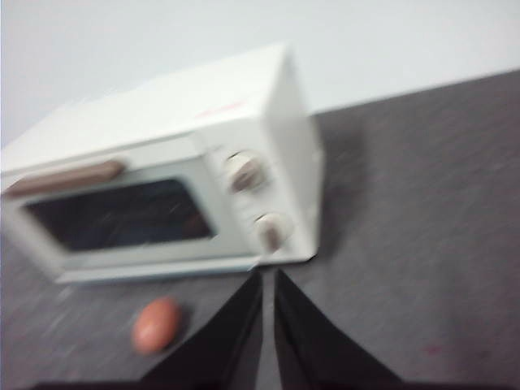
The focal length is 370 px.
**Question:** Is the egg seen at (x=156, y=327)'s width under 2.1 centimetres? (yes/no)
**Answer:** no

